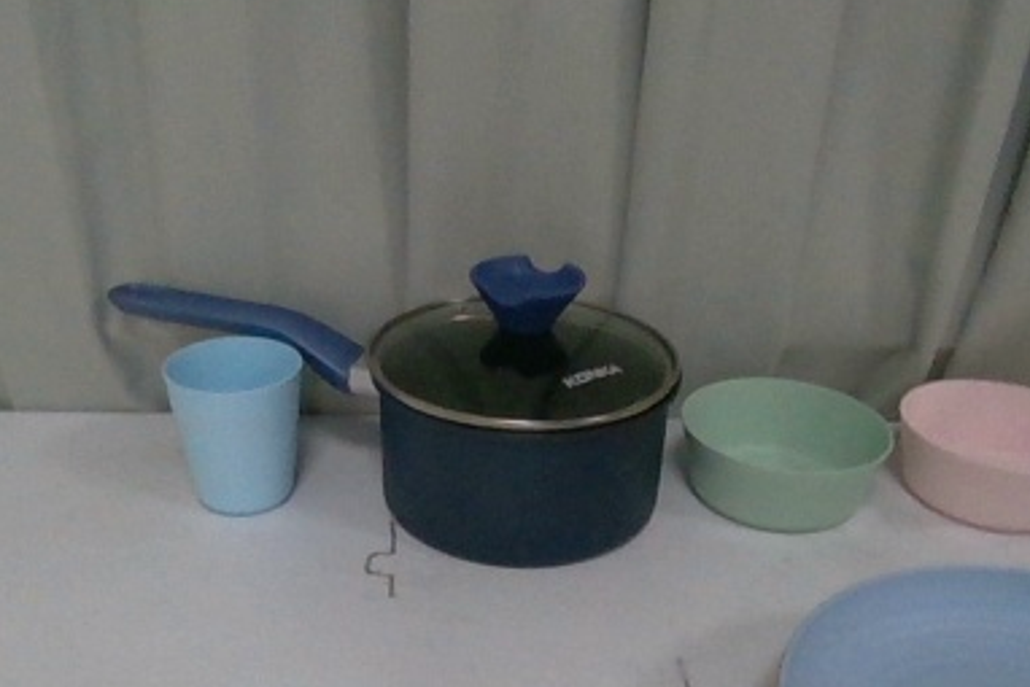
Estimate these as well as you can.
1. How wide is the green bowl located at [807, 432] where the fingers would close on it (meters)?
about 0.110 meters
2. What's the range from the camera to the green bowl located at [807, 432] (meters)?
about 0.658 meters
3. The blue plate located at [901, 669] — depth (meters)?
about 0.486 meters
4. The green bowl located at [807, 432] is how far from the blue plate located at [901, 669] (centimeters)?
about 20.8 centimeters
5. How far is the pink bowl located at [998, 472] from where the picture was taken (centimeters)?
about 58.4 centimeters
